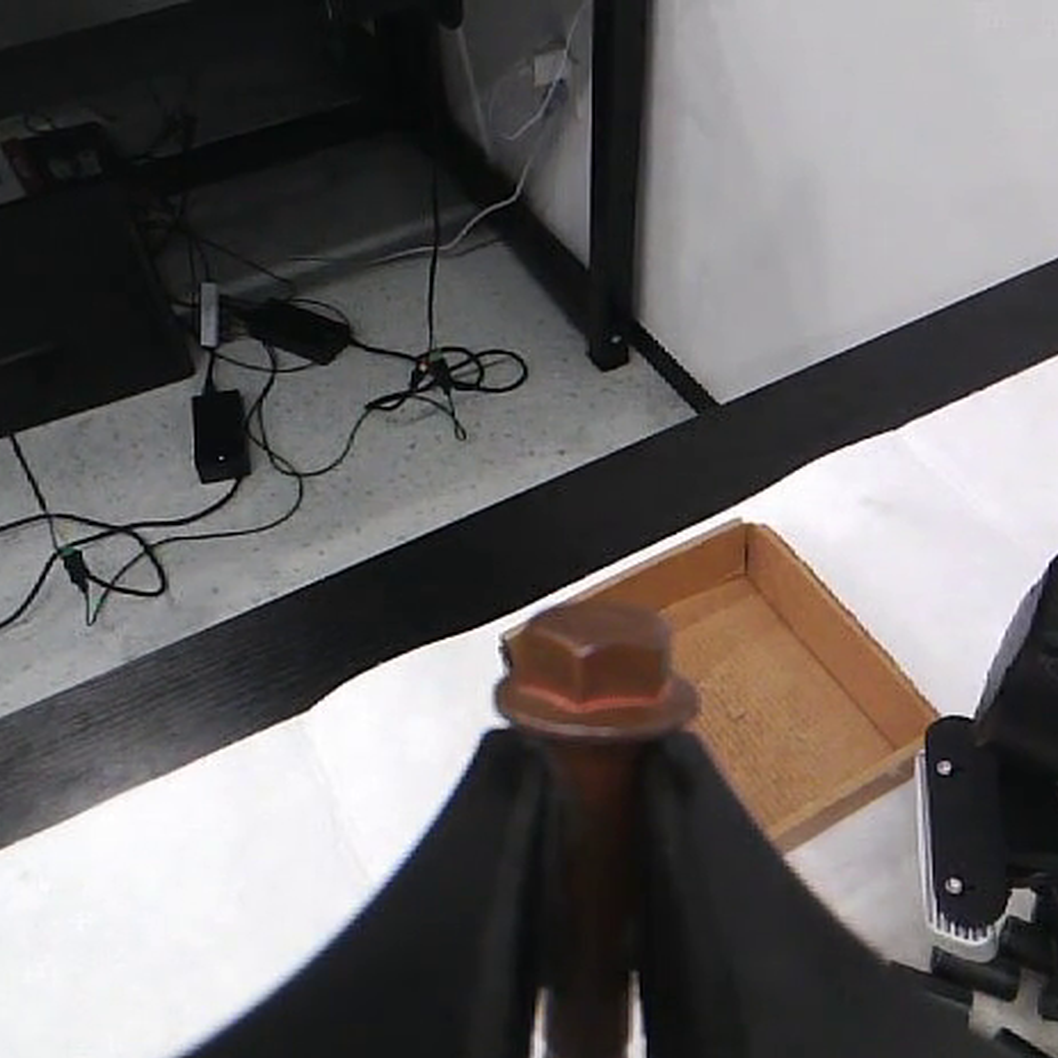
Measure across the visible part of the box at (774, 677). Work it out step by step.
Real size ≈ 15.9 cm
Edges: (673, 551), (872, 799)
Size in the image = √((872 - 673)² + (799 - 551)²) = 318 px
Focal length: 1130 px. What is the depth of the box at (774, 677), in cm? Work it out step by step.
Depth = focal length · real size / size in the image = 1130 · 15.9 / 318 = 56.5 cm
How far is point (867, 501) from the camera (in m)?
0.664
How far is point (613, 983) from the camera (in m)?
0.110
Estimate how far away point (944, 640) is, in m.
0.601
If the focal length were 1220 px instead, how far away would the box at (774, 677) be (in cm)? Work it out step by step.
Depth = focal length · real size / size in the image = 1220 · 15.9 / 318 = 61.0 cm
